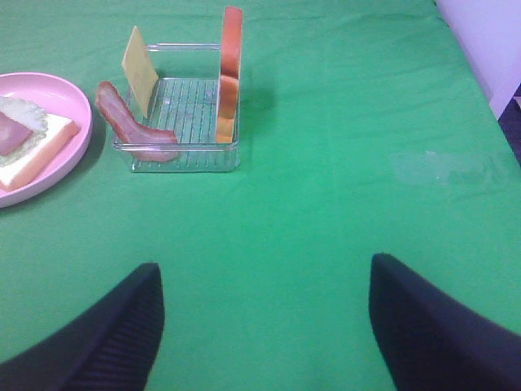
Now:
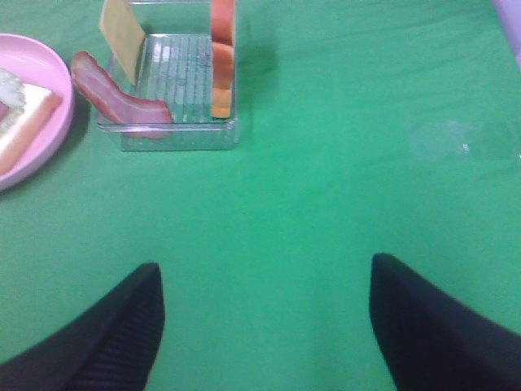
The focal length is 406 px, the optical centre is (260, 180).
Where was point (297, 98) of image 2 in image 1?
[292, 130]
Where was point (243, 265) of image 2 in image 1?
[240, 272]
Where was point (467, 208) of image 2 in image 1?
[449, 224]
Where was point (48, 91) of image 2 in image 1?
[69, 120]
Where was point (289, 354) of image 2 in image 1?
[282, 353]
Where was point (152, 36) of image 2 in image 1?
[164, 79]
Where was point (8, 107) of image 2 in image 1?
[32, 132]
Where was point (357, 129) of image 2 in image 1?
[347, 156]
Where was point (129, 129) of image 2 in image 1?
[142, 148]
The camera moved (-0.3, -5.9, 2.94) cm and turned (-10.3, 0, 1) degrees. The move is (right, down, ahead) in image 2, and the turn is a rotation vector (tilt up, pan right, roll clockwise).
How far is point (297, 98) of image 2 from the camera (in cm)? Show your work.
Match in image 1: (292, 130)
Lens distortion: small
Without the rotation = (292, 130) rotated by (10.3, 0, -1) degrees = (292, 53)
Shift in y = 53 - 98 = -45 px
Pixels from centre = 53 - 180 = -127 px
Depth = (focal length × move down - pixels from centre × move ahead) / shift = (406 × (-5.9) - (-127) × 2.94) / (-45) = (-2395.4 - (-373.38)) / (-45) = -2022.02 / (-45) = 44.9 cm
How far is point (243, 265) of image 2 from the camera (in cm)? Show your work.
Match in image 1: (240, 272)
Lens distortion: small
Without the rotation = (240, 272) rotated by (10.3, 0, -1) degrees = (241, 198)
Shift in y = 198 - 265 = -67 px
Pixels from centre = 198 - 180 = 18 px
Depth = (focal length × move down - pixels from centre × move ahead) / shift = (406 × (-5.9) - 18 × 2.94) / (-67) = (-2395.4 - 52.92) / (-67) = -2448.32 / (-67) = 36.5 cm
